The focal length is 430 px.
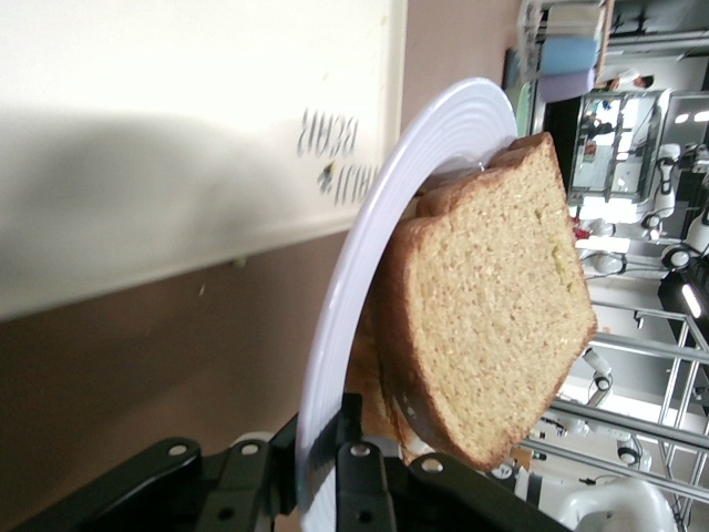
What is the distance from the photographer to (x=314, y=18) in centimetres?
27.9

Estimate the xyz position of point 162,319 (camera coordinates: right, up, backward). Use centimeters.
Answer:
(-9.6, -2.4, -20.9)

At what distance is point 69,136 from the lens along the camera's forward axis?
0.157 metres

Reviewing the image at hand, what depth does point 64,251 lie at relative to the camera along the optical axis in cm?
16.1

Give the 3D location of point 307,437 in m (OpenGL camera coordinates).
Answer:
(-0.014, -0.048, -0.123)

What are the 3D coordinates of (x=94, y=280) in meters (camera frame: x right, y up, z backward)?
(-0.107, -0.004, -0.173)

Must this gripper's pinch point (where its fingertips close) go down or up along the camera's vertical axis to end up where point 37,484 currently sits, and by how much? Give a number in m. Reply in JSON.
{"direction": "down", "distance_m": 0.022}

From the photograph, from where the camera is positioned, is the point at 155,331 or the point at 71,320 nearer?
the point at 71,320

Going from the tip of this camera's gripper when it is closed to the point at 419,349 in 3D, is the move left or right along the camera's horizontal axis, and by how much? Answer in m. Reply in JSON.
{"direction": "right", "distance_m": 0.031}

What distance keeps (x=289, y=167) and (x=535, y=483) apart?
2.431ft

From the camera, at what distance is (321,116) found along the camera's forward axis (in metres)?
0.303

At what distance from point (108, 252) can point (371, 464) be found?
0.138m

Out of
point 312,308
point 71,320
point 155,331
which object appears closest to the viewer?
point 71,320

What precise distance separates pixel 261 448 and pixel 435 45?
1.639ft

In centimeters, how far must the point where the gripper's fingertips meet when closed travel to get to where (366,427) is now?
1.7

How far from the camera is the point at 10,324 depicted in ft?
0.494

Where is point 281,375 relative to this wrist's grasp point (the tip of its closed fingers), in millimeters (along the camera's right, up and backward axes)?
(-44, -13, -145)

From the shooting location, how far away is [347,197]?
355 millimetres

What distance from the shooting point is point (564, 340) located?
0.216 m

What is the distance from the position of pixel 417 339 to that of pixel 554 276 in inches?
4.10

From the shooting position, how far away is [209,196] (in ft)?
0.729

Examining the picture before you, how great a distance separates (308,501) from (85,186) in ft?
0.463

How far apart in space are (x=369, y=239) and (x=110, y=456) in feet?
0.535

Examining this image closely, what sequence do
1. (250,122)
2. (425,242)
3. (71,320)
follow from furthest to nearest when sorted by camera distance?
(250,122)
(71,320)
(425,242)

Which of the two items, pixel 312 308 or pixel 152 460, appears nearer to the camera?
pixel 152 460

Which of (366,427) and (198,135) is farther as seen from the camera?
(198,135)

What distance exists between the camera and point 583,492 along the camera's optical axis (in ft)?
2.494
